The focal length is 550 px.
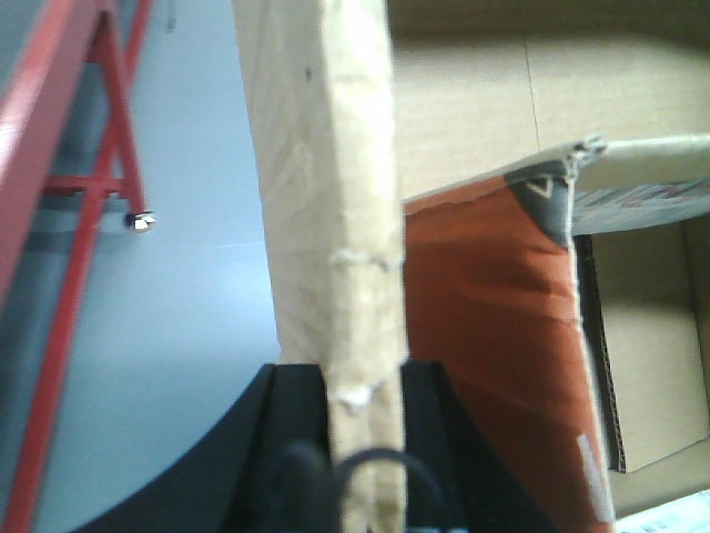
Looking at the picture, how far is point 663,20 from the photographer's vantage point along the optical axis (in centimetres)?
33.6

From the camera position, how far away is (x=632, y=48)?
327 millimetres

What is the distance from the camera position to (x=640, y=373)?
0.31 m

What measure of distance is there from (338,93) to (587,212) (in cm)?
17.0

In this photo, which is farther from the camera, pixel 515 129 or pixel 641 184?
pixel 515 129

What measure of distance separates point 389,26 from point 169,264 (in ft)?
2.91

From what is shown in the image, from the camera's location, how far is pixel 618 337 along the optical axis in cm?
30.7

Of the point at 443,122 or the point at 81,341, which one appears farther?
the point at 81,341

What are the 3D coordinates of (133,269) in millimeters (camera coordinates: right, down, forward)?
(-411, 54, 1087)

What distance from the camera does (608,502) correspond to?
143mm

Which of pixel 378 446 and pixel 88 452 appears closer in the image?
pixel 378 446

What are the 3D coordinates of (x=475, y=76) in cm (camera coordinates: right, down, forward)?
(7.2, -8.9, 29.7)

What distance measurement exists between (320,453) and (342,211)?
0.129ft

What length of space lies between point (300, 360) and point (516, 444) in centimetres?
8.1

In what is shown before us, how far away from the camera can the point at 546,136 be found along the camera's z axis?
12.05 inches

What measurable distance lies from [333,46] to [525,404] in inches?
4.56

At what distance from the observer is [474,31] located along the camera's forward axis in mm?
302

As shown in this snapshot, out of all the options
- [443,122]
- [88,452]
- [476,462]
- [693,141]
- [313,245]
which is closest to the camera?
[476,462]

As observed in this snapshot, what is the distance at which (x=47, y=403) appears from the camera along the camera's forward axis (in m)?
1.06

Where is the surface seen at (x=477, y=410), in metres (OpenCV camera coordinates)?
(0.044, 0.055, 0.180)

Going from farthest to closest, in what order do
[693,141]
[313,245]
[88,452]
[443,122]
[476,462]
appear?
[88,452], [443,122], [693,141], [313,245], [476,462]

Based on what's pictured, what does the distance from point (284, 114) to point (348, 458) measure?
0.08m

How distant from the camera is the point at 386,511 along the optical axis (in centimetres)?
8.2
